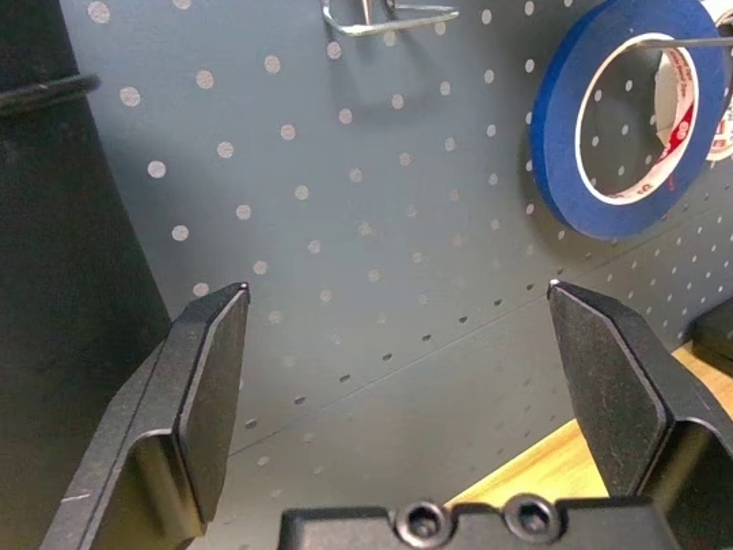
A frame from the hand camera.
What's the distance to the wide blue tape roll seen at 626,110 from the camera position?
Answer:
Maybe 0.302m.
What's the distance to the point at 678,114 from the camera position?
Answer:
Maybe 0.313m.
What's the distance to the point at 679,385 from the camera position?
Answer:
Maybe 0.085m.
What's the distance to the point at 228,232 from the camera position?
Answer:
Maybe 0.213m.
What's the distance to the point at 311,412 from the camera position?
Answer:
Maybe 0.264m.
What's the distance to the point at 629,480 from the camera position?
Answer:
Maybe 0.091m.
